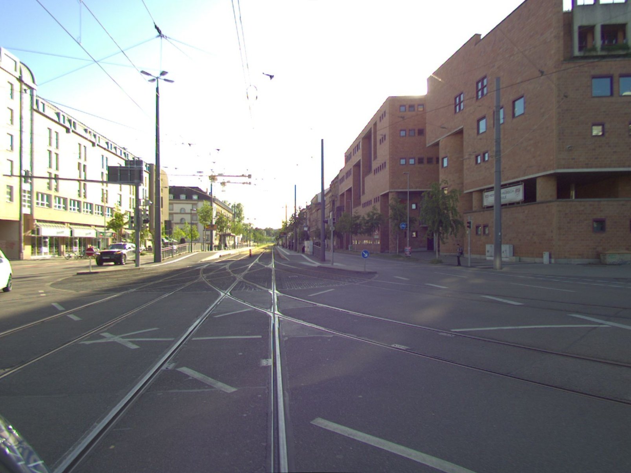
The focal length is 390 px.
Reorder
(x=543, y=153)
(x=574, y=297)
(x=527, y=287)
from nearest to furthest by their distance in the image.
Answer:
(x=574, y=297) < (x=527, y=287) < (x=543, y=153)

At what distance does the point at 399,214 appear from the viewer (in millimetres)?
42474

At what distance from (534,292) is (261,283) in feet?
25.4

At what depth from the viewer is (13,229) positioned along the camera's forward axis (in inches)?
1756

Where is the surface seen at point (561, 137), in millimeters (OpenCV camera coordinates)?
(17518, -6833, 27954)

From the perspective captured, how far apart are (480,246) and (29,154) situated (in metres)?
51.3

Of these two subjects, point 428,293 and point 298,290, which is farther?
point 298,290

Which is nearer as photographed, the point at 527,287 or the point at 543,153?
the point at 527,287

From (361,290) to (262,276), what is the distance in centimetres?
591

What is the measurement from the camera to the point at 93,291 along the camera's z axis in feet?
34.2

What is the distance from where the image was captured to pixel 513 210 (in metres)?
32.4

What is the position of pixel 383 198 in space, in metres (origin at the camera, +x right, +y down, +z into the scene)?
(10.10, -5.47, 58.62)

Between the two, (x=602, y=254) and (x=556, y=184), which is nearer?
(x=602, y=254)

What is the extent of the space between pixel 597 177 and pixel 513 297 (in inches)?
1127

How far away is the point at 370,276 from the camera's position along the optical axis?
15733 millimetres

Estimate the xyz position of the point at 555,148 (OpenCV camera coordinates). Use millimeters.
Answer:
(17093, -6088, 27966)

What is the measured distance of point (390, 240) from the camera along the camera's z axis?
2140 inches

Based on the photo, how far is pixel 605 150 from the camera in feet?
90.5

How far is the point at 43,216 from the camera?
49.1m

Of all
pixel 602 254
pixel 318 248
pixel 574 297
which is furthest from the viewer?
pixel 318 248

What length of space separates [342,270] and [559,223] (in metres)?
18.6

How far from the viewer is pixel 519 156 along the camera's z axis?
104ft

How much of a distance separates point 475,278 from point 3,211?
4770 centimetres
